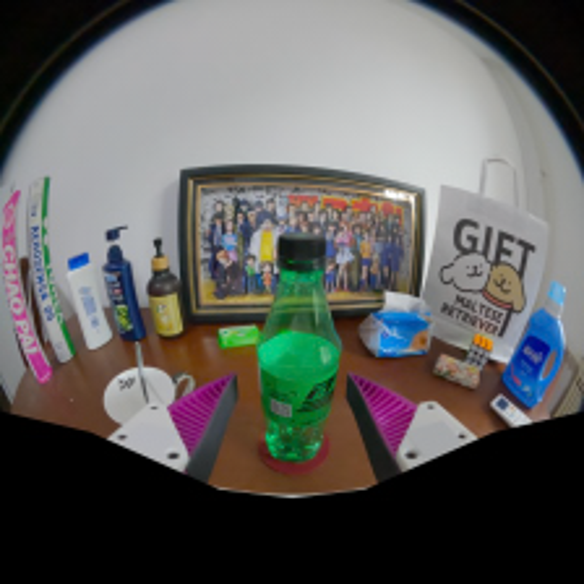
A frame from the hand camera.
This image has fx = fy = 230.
1. How wide should I open the fingers to get around the green plastic bottle @ (298, 350)? Report lengths in millimetres.
57 millimeters or so.
2. How far into the scene is the green plastic bottle @ (298, 350), counting from the camera? Report lengths in millimetres.
144 millimeters.
